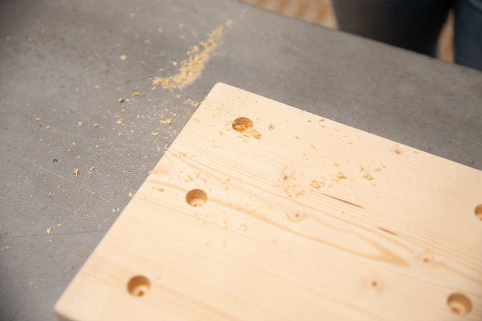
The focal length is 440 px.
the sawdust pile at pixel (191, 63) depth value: 55.1 cm.
